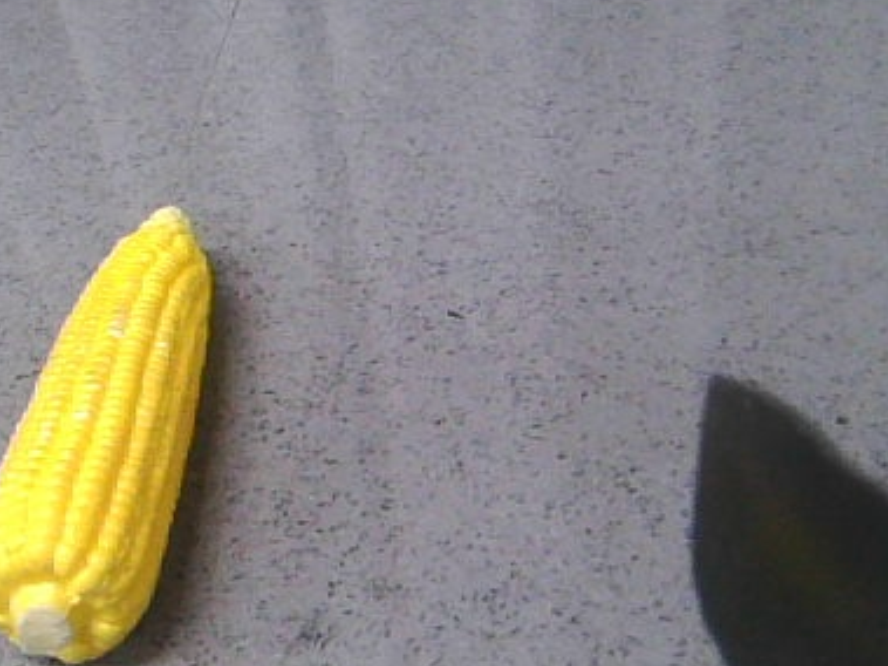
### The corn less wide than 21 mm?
no

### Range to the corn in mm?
~287 mm

